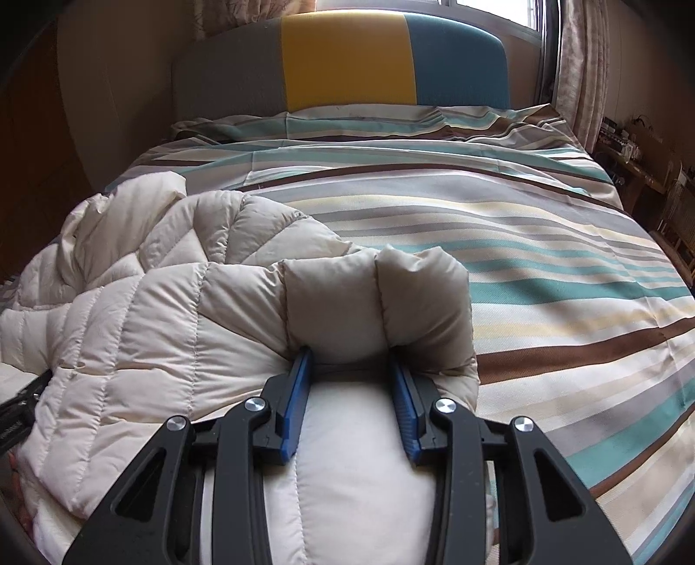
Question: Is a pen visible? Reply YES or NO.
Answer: NO.

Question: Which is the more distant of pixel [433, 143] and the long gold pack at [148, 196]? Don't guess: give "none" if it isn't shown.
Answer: none

Question: How far would I have to move to get from the striped bed at [543, 270] to pixel [574, 305] in a straight line? Don't guess: give "none" if it isn't shown.
Answer: 37 mm.

Question: Locate a tricolour headboard and estimate the distance from the camera (millimetres). Don't guess: give "none" if it isn't shown.
Answer: [348, 61], 561 mm

Question: From where this photo was taken, how far away is pixel [561, 224]?
Answer: 197 mm.

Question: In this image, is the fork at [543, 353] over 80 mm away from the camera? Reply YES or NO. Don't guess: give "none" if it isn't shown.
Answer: none

